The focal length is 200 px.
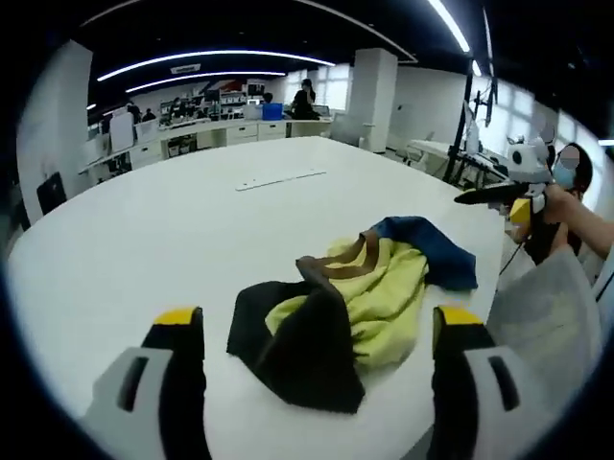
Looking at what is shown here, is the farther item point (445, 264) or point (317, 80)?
point (317, 80)

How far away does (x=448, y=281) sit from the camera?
0.253 metres

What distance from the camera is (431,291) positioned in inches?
9.94

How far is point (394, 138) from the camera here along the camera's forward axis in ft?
14.990

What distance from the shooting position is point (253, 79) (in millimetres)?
5387

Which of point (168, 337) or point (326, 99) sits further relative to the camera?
point (326, 99)

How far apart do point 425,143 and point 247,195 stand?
2397 mm

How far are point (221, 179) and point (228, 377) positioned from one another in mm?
532

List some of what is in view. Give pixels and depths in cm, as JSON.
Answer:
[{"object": "white table", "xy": [172, 219], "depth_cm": 36.1}, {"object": "thin pale strip", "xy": [280, 178], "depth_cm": 56.2}]

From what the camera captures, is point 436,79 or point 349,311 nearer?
point 349,311

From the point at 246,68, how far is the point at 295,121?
4.675 metres

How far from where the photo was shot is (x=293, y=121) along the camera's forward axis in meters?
2.439

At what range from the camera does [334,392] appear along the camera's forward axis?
0.127 m

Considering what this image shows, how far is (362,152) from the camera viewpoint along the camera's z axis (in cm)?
92.7

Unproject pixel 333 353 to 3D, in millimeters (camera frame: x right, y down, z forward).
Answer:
(14, 103, 139)

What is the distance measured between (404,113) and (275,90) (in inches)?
182.54

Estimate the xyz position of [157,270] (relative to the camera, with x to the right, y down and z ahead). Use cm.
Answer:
(-25.3, 7.3, 24.4)

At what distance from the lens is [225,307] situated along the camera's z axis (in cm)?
21.7
